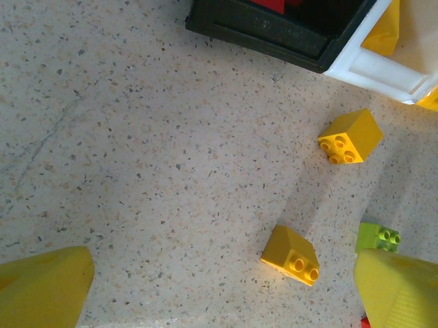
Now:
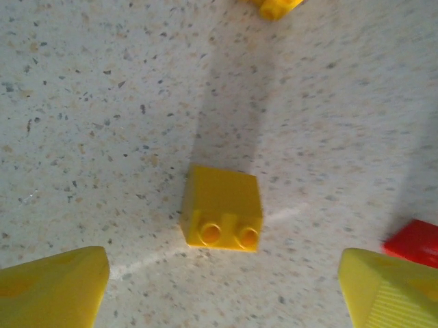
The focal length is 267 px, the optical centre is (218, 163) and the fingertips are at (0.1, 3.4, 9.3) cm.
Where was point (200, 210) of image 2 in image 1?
[293, 250]
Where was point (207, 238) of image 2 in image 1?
[297, 266]
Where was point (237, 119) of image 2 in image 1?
[304, 208]
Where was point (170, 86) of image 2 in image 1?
[279, 178]
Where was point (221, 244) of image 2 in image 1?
[298, 275]
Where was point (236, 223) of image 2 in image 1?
[308, 264]
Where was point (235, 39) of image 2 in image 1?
[314, 166]
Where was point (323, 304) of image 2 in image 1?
out of view
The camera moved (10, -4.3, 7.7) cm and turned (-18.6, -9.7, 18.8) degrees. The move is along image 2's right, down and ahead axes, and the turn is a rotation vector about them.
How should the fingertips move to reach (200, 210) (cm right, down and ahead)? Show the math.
In image 1: (293, 250)
Lens distortion: small
With the camera's turn undone = (293, 250) rotated by (18.6, 9.7, -18.8) degrees = (352, 128)
Shift in x = 352 - 200 = 152 px
Pixels from centre = 352 - 218 = 134 px
Depth = (focal length * move right - pixels from centre * move ahead) / shift = (267 * 10 - 134 * 7.7) / 152 = (2670 - 1031.8) / 152 = 1638.2 / 152 = 10.8 cm
Right of the camera = (x - centre x) * depth / focal length = (200 - 218) * 10.8 / 267 = -0.7 cm
Down from the camera = (y - centre y) * depth / focal length = (210 - 163) * 10.8 / 267 = 1.9 cm
From the fingertips = (right, down, depth) - fingertips = (-0.7, 1.9, 10.8) - (0.1, 3.4, 9.3) = (-0.8, -1.5, 1.5) cm
Between the fingers? no
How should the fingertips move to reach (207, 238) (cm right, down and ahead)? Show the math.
In image 1: (297, 266)
Lens distortion: small
With the camera's turn undone = (297, 266) rotated by (18.6, 9.7, -18.8) degrees = (359, 142)
Shift in x = 359 - 207 = 152 px
Pixels from centre = 359 - 218 = 141 px
Depth = (focal length * move right - pixels from centre * move ahead) / shift = (267 * 10 - 141 * 7.7) / 152 = (2670 - 1085.7) / 152 = 1584.3 / 152 = 10.4 cm
Right of the camera = (x - centre x) * depth / focal length = (207 - 218) * 10.4 / 267 = -0.4 cm
Down from the camera = (y - centre y) * depth / focal length = (238 - 163) * 10.4 / 267 = 2.9 cm
From the fingertips = (right, down, depth) - fingertips = (-0.4, 2.9, 10.4) - (0.1, 3.4, 9.3) = (-0.5, -0.5, 1.1) cm
Between the fingers? maybe
